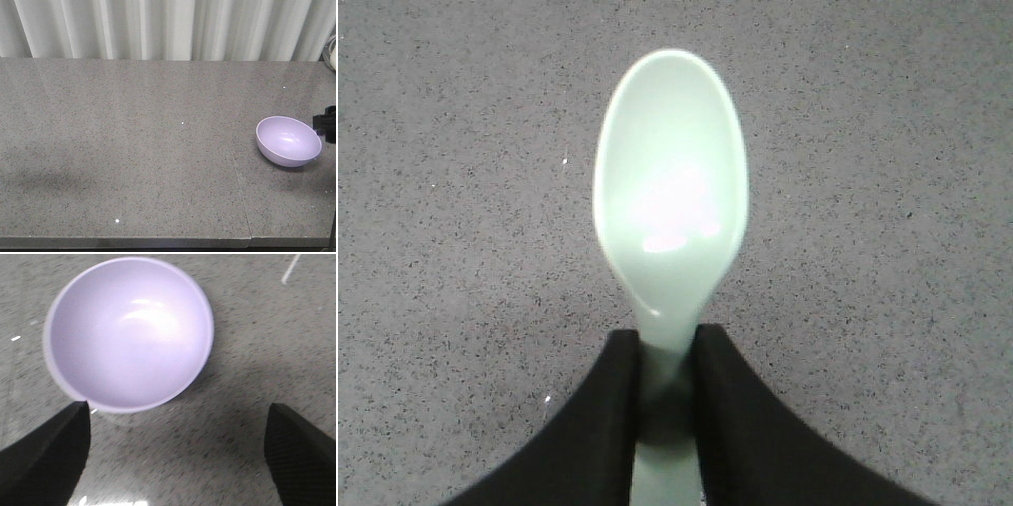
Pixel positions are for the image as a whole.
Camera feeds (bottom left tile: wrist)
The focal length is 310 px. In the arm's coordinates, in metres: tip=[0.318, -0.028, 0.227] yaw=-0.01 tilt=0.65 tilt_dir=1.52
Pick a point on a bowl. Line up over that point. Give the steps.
Bowl: pixel (128, 333)
Going straight down, the gripper lands at: (171, 430)
Offset right in the image ≈ -0.043 m
Offset up in the image ≈ 0.090 m
Image right, in the arm's axes = (cos(yaw), sin(yaw)) = (cos(-0.01), sin(-0.01)) = (1.000, -0.010)
Image up, in the arm's axes = (-sin(yaw), cos(yaw)) = (0.010, 1.000)
Move = offset right · image right + offset up · image up = -0.043 · (1.000, -0.010) + 0.090 · (0.010, 1.000) = (-0.042, 0.090) m
Target = tip + move = (0.318, -0.028) + (-0.042, 0.090) = (0.276, 0.062) m
Length of the move = √((-0.042)² + 0.090²) = 0.099 m
Lined up before the move (within 0.02 m)? 0.099 ≥ 0.02, so no
